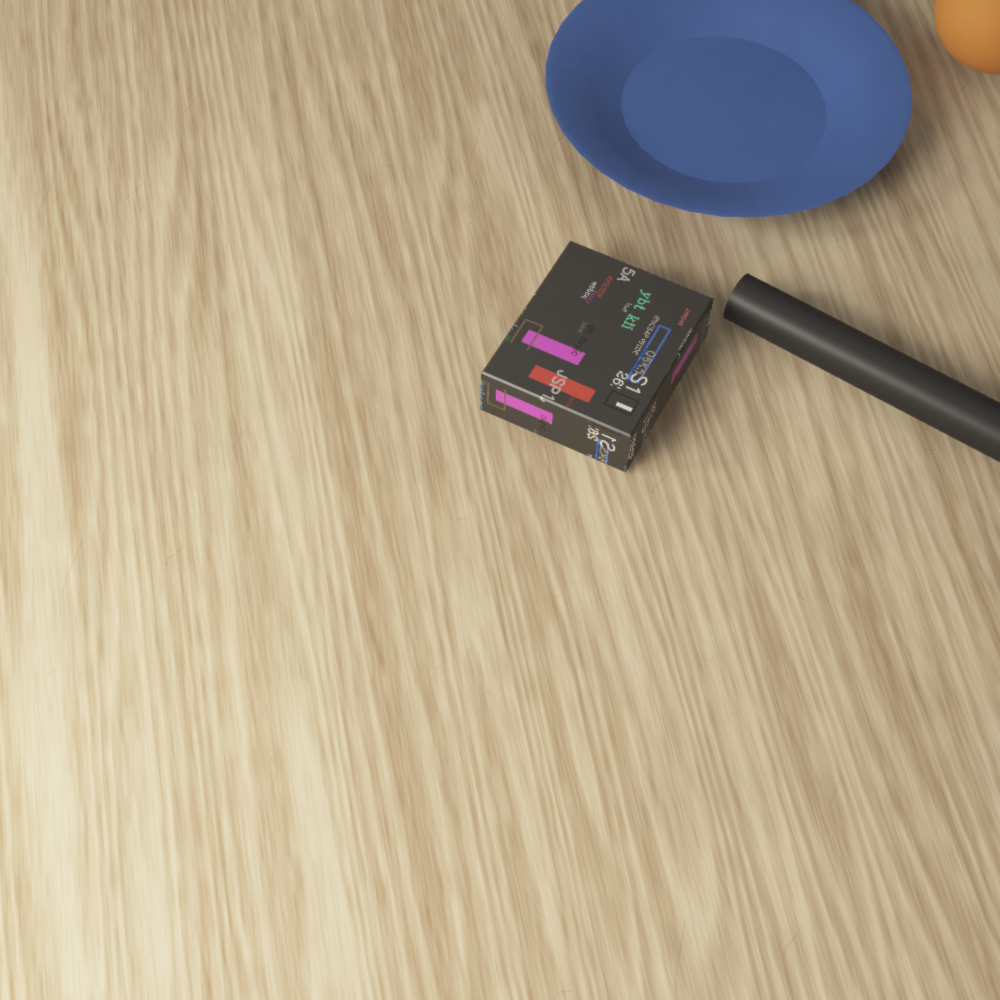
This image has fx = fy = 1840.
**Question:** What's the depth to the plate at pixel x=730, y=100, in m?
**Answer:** 0.985 meters

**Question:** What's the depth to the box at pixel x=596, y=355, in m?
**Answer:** 0.854 meters

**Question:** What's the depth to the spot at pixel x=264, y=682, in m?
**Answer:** 0.788 meters

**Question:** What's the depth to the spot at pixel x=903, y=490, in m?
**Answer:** 0.851 meters

